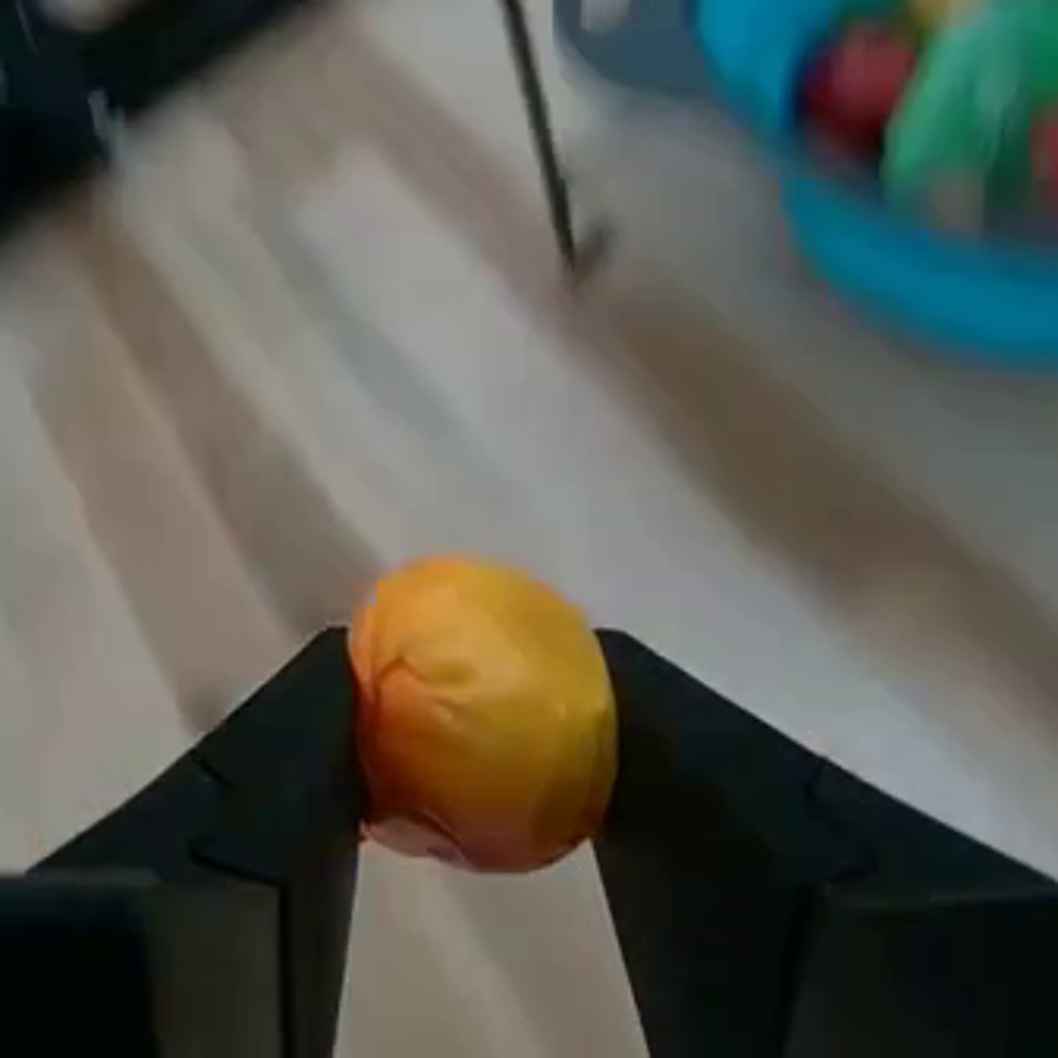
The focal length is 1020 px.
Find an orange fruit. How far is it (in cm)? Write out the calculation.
Pixel: (478, 711)
Edges: (481, 560), (481, 871)
Size in the image = 871 − 560 = 311 px
Real size ≈ 2.8 cm
Distance from the camera = focal length × real size / size in the image = 1020 × 2.8 / 311 = 9.2 cm
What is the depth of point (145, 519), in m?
0.38
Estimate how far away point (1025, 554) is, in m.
0.23
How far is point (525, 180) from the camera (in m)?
0.39
